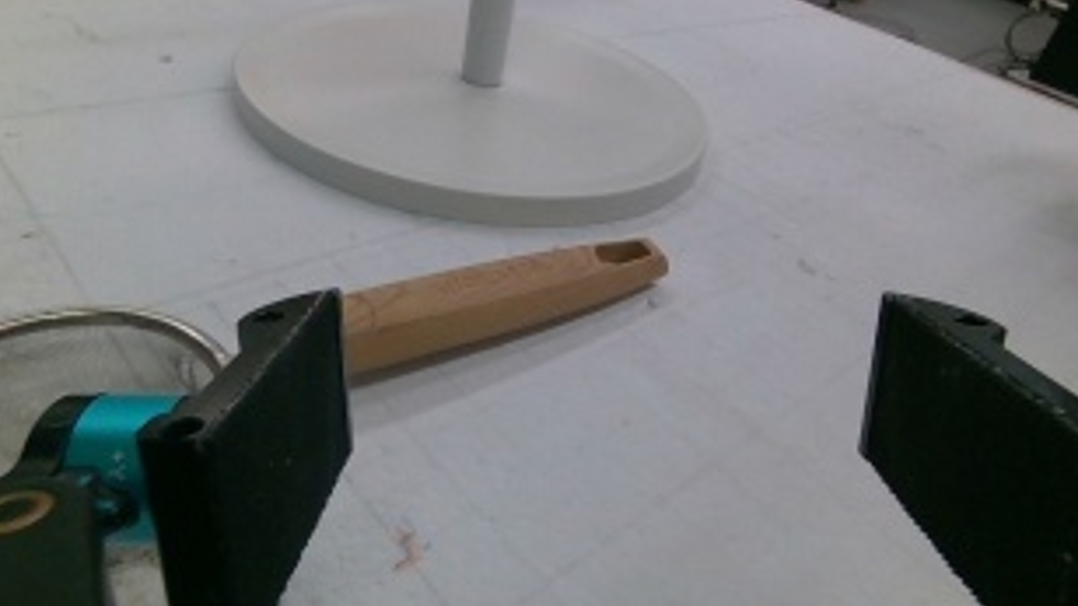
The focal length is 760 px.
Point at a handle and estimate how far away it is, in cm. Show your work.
Location: (495, 303)
Endpoints: (492, 262), (513, 336)
Size in pixels = sqrt((513 - 492)^2 + (336 - 262)^2) = 77 px
Actual size ≈ 2.2 cm
Depth = focal length * actual size / size in pixels = 760 * 2.2 / 77 = 21.7 cm
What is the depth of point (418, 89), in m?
0.324
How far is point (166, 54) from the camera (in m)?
0.335
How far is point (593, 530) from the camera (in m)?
0.173
